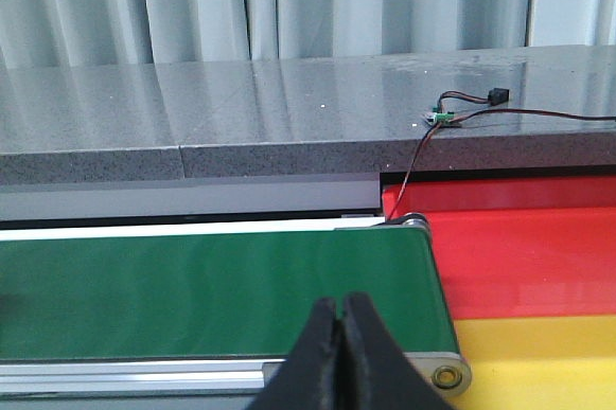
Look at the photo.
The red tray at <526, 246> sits 43.9 centimeters from the gripper's fingertips.
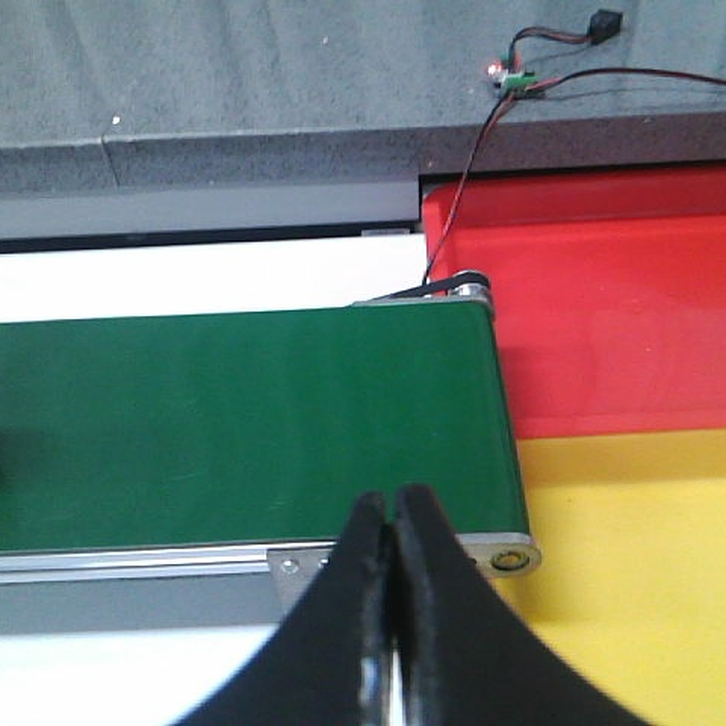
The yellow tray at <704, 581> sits 29.5 centimeters from the gripper's fingertips.
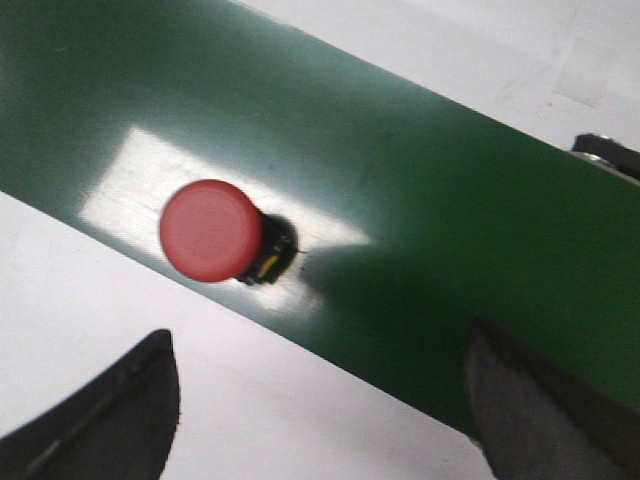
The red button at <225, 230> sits 4.0 centimeters from the gripper's fingertips.
